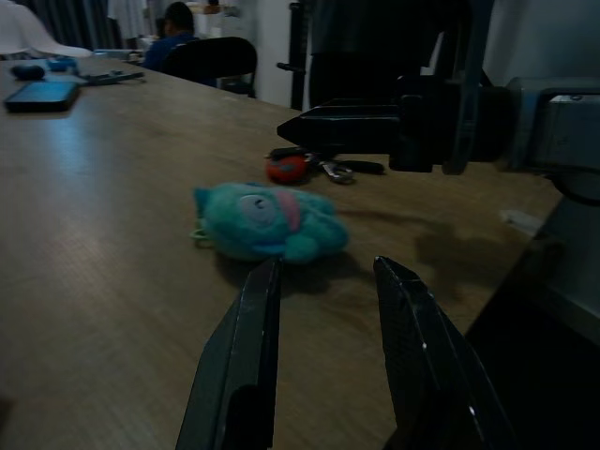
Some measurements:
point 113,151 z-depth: 17.2 inches
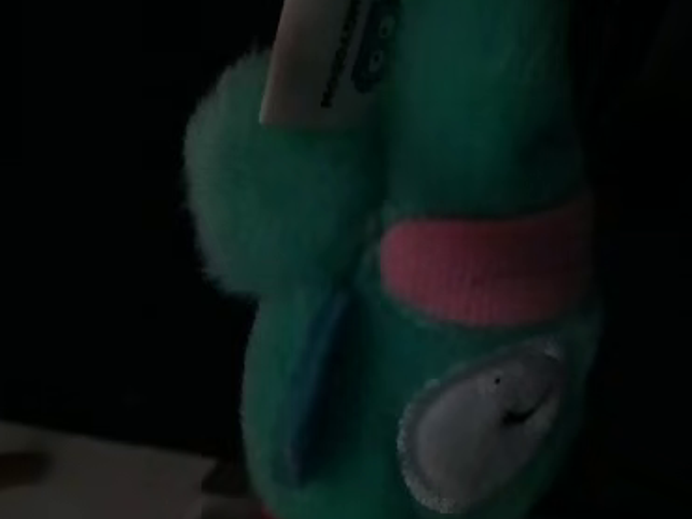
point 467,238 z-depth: 3.3 inches
